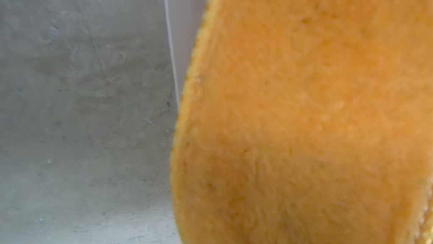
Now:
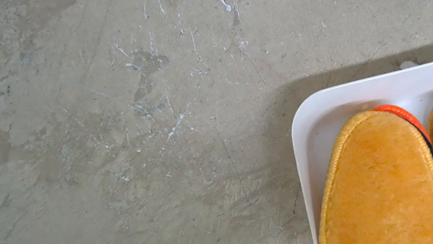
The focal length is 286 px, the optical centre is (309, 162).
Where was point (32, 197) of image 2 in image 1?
out of view
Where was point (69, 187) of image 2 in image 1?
out of view
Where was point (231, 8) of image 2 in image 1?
out of view
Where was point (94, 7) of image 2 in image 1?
out of view
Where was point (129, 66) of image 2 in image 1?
out of view
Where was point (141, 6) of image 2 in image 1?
out of view
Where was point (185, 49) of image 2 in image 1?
out of view
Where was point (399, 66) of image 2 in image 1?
out of view
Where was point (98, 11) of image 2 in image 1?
out of view
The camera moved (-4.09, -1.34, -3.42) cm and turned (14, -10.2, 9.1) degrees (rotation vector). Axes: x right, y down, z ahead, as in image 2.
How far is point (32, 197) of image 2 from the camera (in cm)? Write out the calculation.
Match in image 1: out of view, so can't triangulate
Depth by eye ≈ 22.9 cm
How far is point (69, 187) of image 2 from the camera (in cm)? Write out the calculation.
Match in image 1: out of view, so can't triangulate
Depth by eye ≈ 22.9 cm
